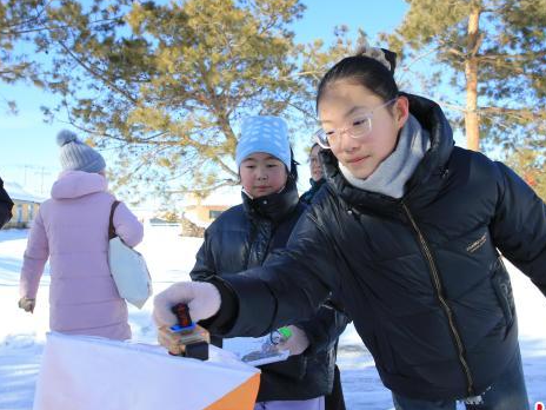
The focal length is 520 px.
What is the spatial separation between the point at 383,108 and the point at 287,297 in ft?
1.98

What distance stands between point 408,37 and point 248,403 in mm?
12362

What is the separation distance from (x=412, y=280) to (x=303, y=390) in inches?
27.2

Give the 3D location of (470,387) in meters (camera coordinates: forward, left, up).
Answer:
(1.52, -0.57, -0.53)

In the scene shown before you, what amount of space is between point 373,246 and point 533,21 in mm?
11694

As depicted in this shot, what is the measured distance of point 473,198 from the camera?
154cm

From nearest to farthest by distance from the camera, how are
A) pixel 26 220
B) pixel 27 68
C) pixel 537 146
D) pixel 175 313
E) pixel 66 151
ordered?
1. pixel 175 313
2. pixel 66 151
3. pixel 27 68
4. pixel 537 146
5. pixel 26 220

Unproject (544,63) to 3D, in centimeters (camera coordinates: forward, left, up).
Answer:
(1171, -598, 312)

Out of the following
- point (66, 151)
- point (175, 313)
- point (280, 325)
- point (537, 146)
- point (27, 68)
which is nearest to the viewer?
point (175, 313)

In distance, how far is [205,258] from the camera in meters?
2.25

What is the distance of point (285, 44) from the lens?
1404cm

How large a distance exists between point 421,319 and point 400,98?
651 millimetres

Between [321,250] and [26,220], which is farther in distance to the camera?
[26,220]

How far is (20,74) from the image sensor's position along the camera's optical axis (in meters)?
9.30

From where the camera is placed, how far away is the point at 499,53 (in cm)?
1228

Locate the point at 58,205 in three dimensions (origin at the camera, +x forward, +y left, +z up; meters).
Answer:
(2.86, 1.20, 0.00)

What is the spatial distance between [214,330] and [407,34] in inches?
482

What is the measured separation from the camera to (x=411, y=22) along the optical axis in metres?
12.1

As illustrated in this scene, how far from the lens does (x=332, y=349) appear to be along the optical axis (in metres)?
2.10

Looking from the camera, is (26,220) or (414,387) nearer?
(414,387)

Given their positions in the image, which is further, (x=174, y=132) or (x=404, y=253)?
(x=174, y=132)

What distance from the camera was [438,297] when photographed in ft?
4.86

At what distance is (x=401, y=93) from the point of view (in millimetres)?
1609
